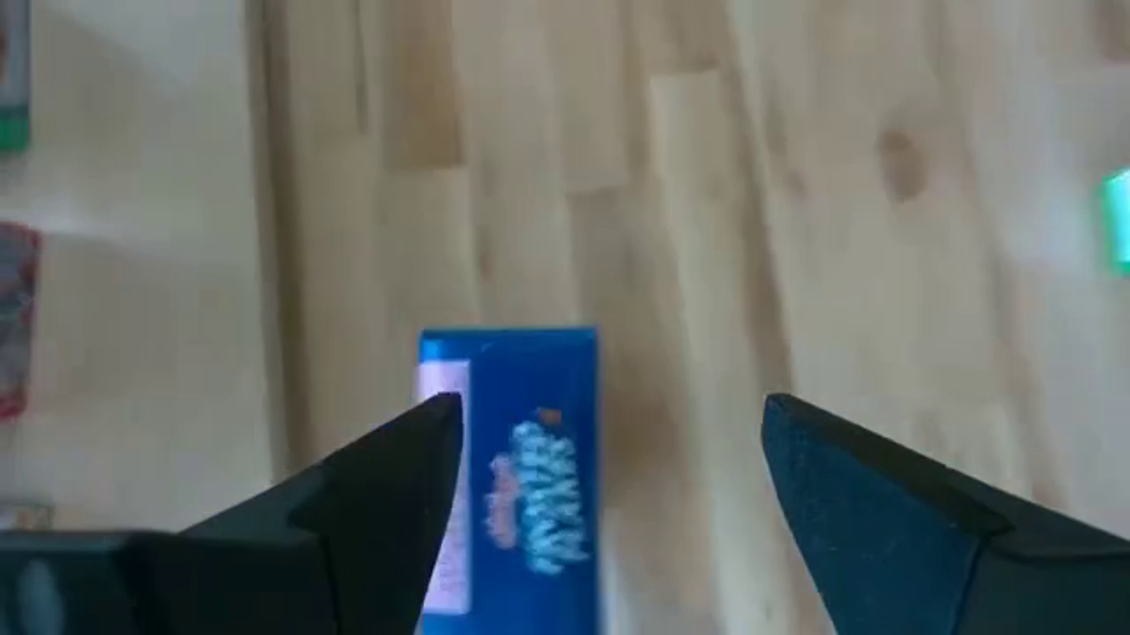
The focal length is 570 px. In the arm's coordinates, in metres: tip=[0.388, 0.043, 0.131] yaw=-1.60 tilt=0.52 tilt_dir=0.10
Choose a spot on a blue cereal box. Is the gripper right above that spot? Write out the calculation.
Blue cereal box: at (514, 475)
Spot straight below the gripper: (616, 420)
Gap right in the picture ≈ -0.023 m
Gap up in the picture ≈ -0.011 m
Picture right, in the arm's axes = (cos(yaw), sin(yaw)) = (cos(-1.60), sin(-1.60)) = (-0.029, -1.000)
Picture up, in the arm's axes = (-sin(yaw), cos(yaw)) = (1.000, -0.029)
Move = gap right × picture right + gap up × picture up = -0.023 × (-0.029, -1.000) + (-0.011) × (1.000, -0.029) = (-0.010, 0.023) m
Goal = tip + move = (0.388, 0.043) + (-0.010, 0.023) = (0.378, 0.066) m
Distance to move = √((-0.010)² + 0.023²) = 0.025 m
Lined up (within 0.02 m)? 0.025 ≥ 0.02, so no
